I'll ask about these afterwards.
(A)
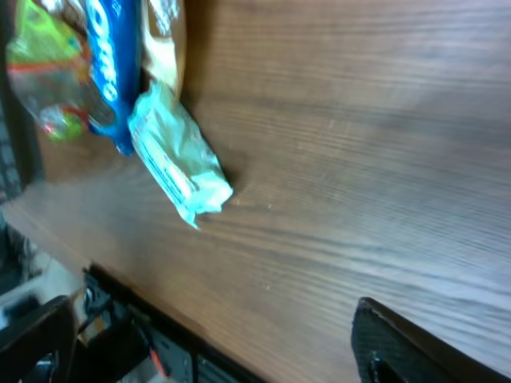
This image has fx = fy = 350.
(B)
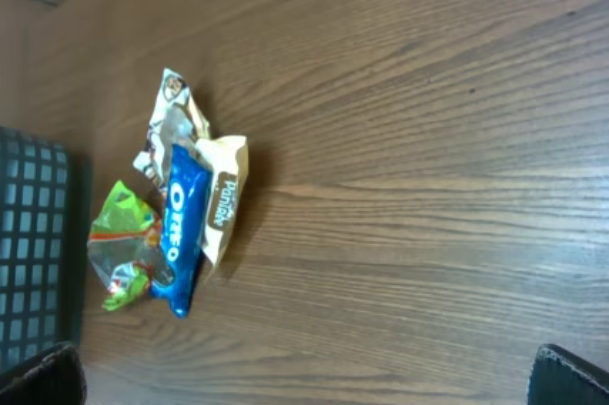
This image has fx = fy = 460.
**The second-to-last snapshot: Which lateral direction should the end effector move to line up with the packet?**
left

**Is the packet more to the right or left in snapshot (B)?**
left

